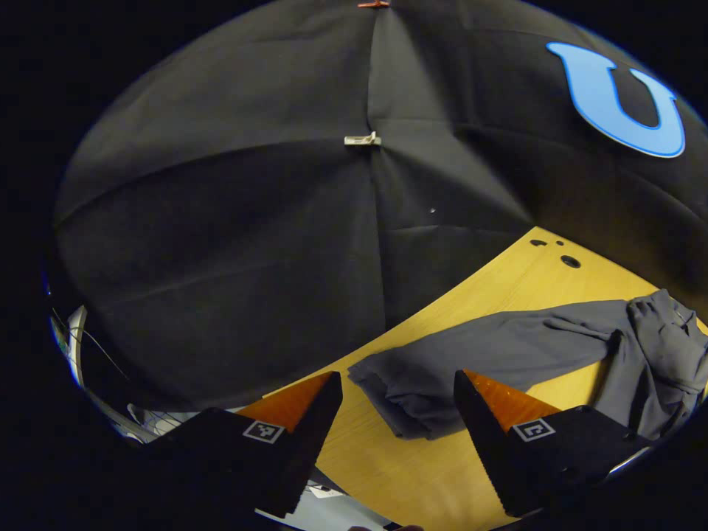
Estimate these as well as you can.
Query: The spot at pixel (436, 229) is how far from the camera (centimetres)?
Result: 63.9 cm
Query: How far is it from the spot at pixel (516, 300) over to the spot at pixel (557, 417) (centimetres)?
Result: 32.1 cm
Query: Is the spot at pixel (589, 316) more remote from the camera than the spot at pixel (327, 122)?
Result: No
Query: Say which is nearer to the lens: the spot at pixel (522, 357) or the spot at pixel (518, 119).
Result: The spot at pixel (522, 357)
Query: camera to the spot at pixel (557, 417) distance pls
[centimetres]
Result: 4.9 cm
Query: Please tell me the depth of the spot at pixel (516, 300) as seen from the camera. [centimetres]
Result: 31.3 cm
Query: Distance of the spot at pixel (522, 357) relative to the spot at pixel (327, 122) (centimetres)?
Result: 64.0 cm
Query: What distance is there between the spot at pixel (436, 229) and the spot at pixel (589, 316) (centimetres)?
Result: 48.5 cm
